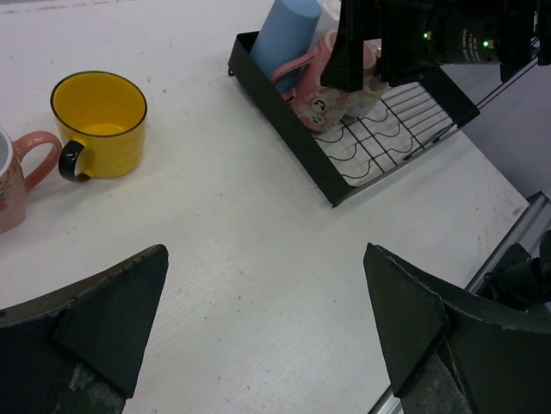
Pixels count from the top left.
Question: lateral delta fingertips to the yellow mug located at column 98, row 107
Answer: Left: 20.0 centimetres

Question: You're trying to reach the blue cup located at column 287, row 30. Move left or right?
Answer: Right

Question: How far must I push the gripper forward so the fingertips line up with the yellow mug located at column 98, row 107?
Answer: About 26.4 centimetres

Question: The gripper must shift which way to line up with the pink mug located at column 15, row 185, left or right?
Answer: Left

